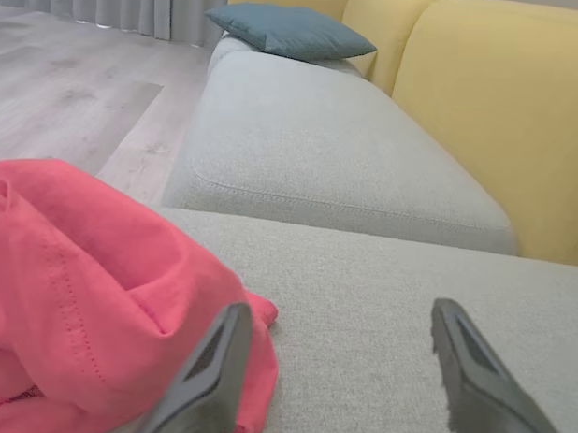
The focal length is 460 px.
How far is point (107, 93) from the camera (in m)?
1.921
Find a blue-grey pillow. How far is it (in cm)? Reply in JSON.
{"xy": [298, 34], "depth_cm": 158.6}
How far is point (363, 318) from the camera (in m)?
0.352
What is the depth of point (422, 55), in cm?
139.8
